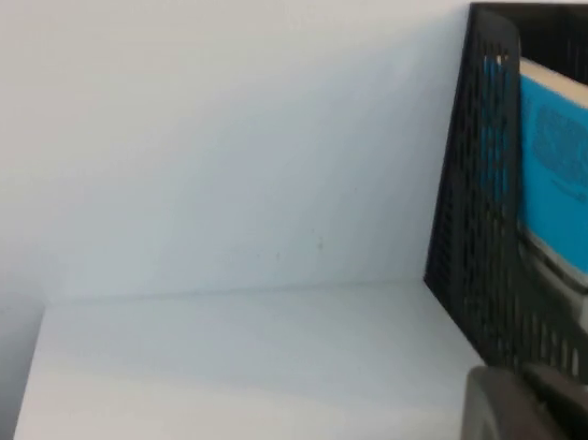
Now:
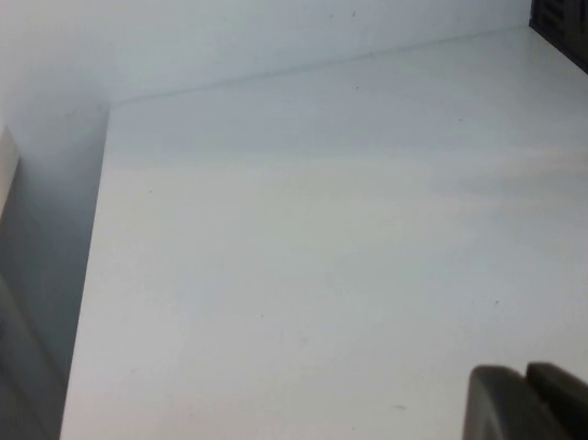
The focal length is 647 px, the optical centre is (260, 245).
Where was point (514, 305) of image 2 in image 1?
out of view
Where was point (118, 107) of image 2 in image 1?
[54, 308]
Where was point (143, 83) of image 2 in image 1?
[81, 289]
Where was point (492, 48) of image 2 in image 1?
[391, 298]
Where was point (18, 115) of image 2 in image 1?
out of view
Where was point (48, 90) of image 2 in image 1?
out of view
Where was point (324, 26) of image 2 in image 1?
[251, 260]
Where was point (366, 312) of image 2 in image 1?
out of view
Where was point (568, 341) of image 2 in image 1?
out of view
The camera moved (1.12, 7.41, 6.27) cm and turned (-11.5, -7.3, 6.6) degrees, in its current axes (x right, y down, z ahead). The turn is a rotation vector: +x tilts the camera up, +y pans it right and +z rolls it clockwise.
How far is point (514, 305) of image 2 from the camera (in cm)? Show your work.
In image 1: out of view, so can't triangulate
Depth ~ 34.0 cm
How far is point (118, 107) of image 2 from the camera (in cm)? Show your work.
In image 1: (54, 308)
Lens distortion: small
Corrected for the turn = (54, 308) rotated by (11.5, 7.3, -6.6) degrees = (143, 196)
Shift in y = 196 - 107 = 89 px
Pixels from centre = 196 - 245 = -49 px
Depth = (focal length * move down - pixels from centre * move ahead) / shift = (647 * 7.41 - (-49) * 6.27) / 89 = (4794.27 - (-307.23)) / 89 = 5101.5 / 89 = 57.3 cm
